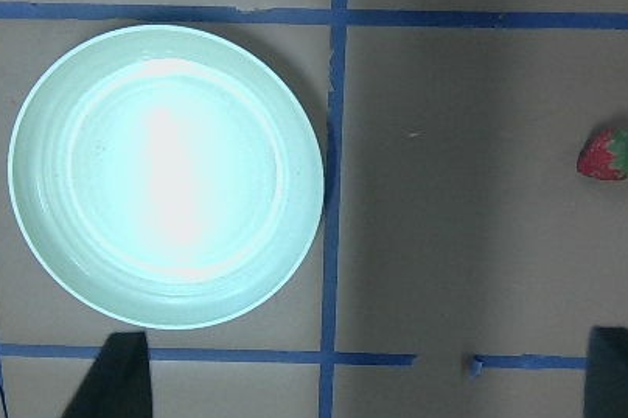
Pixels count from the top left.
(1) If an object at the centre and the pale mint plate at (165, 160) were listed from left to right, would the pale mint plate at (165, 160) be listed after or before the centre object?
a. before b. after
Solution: a.
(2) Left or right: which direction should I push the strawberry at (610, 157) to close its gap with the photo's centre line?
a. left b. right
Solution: a.
